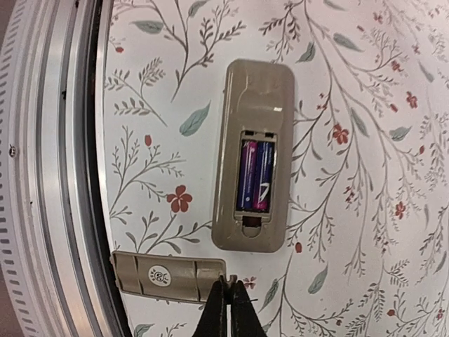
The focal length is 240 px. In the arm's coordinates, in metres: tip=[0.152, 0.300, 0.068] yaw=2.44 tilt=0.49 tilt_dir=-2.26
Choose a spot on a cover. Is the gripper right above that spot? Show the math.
Cover: pixel (168, 276)
Going straight down, the gripper lands at: (228, 252)
Offset right in the image ≈ -0.027 m
Offset up in the image ≈ 0.003 m
Image right, in the arm's axes = (cos(yaw), sin(yaw)) = (cos(2.44), sin(2.44)) = (-0.764, 0.645)
Image up, in the arm's axes = (-sin(yaw), cos(yaw)) = (-0.645, -0.764)
Move = offset right × image right + offset up × image up = -0.027 × (-0.764, 0.645) + 0.003 × (-0.645, -0.764) = (0.019, -0.020) m
Target = tip + move = (0.152, 0.300) + (0.019, -0.020) = (0.171, 0.280) m
Distance to move = √(0.019² + (-0.020)²) = 0.028 m
Lined up (within 0.02 m)? 0.028 ≥ 0.02, so no
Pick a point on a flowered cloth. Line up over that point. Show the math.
Flowered cloth: pixel (365, 211)
Going straight down, the gripper lands at: (228, 252)
Offset right in the image ≈ 0.110 m
Offset up in the image ≈ 0.017 m
Image right, in the arm's axes = (cos(yaw), sin(yaw)) = (cos(2.44), sin(2.44)) = (-0.764, 0.645)
Image up, in the arm's axes = (-sin(yaw), cos(yaw)) = (-0.645, -0.764)
Move = offset right × image right + offset up × image up = 0.110 × (-0.764, 0.645) + 0.017 × (-0.645, -0.764) = (-0.095, 0.058) m
Target = tip + move = (0.152, 0.300) + (-0.095, 0.058) = (0.057, 0.358) m
Distance to move = √((-0.095)² + 0.058²) = 0.111 m
Lined up to begin with (within 0.02 m)? 0.111 ≥ 0.02, so no
